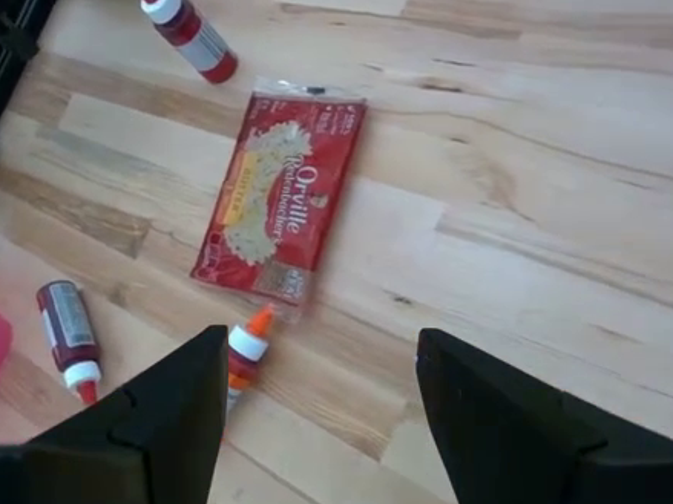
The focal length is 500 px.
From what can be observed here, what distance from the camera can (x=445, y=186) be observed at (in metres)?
0.355

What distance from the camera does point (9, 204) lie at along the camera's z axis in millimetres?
507

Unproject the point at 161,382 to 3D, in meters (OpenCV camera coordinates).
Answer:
(-0.027, 0.020, 0.075)

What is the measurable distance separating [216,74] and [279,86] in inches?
2.45

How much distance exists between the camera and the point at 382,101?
388 millimetres

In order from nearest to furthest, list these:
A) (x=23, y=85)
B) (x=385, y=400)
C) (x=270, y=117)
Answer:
(x=385, y=400) → (x=270, y=117) → (x=23, y=85)

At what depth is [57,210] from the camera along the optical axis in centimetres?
47.8

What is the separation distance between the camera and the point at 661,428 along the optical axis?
11.16 inches

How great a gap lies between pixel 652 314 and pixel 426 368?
0.253m

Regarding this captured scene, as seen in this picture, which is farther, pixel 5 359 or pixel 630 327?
pixel 5 359

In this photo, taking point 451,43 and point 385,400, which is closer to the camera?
point 385,400

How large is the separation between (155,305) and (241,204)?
0.117m

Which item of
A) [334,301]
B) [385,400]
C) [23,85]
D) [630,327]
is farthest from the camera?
[23,85]

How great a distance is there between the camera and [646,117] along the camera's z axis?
1.071 feet

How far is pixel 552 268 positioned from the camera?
321 millimetres

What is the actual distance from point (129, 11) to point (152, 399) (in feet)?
1.845

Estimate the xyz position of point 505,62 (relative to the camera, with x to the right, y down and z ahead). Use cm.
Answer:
(11.6, -13.2, 36.5)

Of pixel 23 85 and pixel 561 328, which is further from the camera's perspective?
pixel 23 85

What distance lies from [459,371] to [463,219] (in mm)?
270

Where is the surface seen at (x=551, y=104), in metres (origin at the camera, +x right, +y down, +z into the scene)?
(0.140, -0.097, 0.347)

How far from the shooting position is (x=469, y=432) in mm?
84

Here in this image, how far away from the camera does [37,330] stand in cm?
44.8

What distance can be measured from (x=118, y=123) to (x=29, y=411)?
0.950ft
